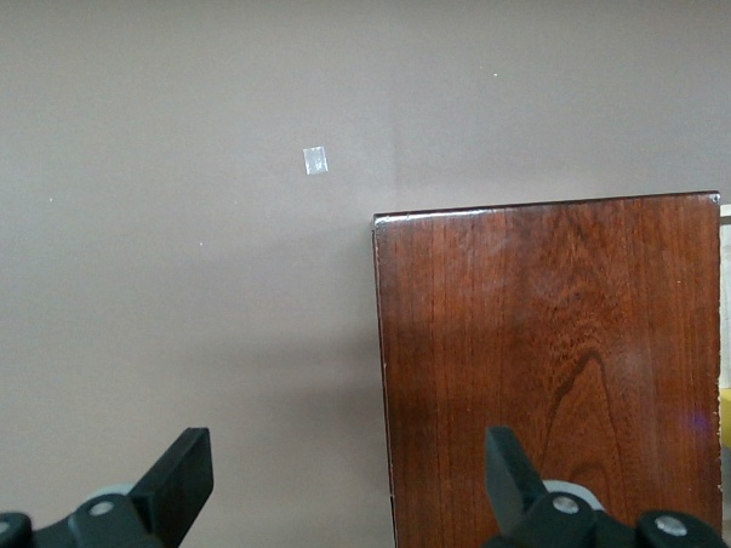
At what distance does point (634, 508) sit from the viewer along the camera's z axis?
0.364 m

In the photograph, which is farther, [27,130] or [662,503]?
[27,130]

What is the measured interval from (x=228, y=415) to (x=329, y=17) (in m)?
0.482

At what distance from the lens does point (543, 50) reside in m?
0.539

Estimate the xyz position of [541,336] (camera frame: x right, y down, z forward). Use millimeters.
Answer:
(131, 47, 351)

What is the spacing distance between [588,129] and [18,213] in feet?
2.217

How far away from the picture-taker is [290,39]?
535 mm

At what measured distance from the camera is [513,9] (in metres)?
0.536

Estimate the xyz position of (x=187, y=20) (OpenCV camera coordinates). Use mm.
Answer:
(-203, -290, 532)

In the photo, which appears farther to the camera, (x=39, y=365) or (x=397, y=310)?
(x=39, y=365)

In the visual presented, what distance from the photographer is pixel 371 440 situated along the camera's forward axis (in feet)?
1.875

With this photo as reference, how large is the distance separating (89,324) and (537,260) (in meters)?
0.510

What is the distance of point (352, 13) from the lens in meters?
0.533

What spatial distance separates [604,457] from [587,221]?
0.598 feet

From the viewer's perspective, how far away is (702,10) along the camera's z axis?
538 mm

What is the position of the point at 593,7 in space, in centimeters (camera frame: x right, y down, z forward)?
(26.1, -30.5, 53.7)

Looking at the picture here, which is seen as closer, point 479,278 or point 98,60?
point 479,278

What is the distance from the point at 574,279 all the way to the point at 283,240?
32.7 cm

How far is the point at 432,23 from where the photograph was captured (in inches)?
21.09

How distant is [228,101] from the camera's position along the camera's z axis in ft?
1.768

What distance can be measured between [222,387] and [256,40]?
0.408 metres
